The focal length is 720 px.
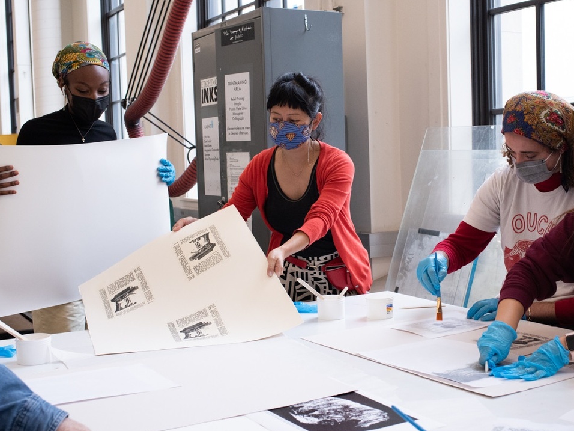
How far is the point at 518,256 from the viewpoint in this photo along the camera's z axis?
2.16 meters

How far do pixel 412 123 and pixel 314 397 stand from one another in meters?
2.39

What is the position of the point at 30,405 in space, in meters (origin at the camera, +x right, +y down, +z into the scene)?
(-0.35, 0.26, 1.01)

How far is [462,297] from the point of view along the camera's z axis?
292 cm

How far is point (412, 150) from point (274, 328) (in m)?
1.89

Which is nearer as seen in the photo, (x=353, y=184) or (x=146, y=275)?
(x=146, y=275)

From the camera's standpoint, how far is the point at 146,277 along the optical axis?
6.66 ft

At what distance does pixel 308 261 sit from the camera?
2497mm

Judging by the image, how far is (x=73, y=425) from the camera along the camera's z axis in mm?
1034

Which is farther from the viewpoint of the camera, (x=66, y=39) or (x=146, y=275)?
(x=66, y=39)

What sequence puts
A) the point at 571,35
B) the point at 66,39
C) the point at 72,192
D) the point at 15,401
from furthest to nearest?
1. the point at 66,39
2. the point at 571,35
3. the point at 72,192
4. the point at 15,401

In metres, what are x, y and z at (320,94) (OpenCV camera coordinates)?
(0.12, -0.42, 2.52)

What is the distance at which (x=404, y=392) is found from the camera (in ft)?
4.51

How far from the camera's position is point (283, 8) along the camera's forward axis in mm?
3546

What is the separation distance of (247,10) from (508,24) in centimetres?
257

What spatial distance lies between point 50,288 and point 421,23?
6.94ft

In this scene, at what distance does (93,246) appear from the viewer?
2.35 meters

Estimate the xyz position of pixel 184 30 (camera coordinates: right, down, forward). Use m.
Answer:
(-0.82, -1.49, 5.89)

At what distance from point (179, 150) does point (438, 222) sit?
140 inches

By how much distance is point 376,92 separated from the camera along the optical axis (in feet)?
11.8

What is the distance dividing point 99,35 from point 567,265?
6.78 metres

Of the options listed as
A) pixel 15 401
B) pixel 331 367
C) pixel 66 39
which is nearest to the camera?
pixel 15 401

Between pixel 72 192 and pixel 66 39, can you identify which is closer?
pixel 72 192
